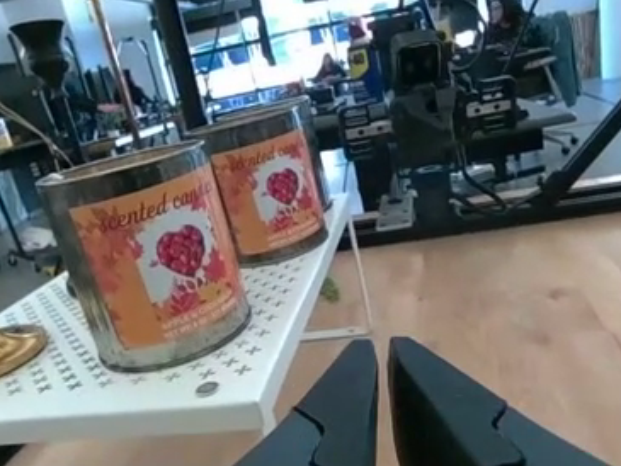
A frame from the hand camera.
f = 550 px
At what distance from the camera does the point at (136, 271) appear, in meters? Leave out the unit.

0.225

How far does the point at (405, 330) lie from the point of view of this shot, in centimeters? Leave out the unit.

51.8

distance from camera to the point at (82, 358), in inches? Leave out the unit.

10.6

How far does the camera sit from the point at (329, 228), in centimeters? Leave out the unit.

40.0

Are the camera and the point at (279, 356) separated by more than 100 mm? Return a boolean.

true

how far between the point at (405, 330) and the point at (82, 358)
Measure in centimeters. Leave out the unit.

32.3

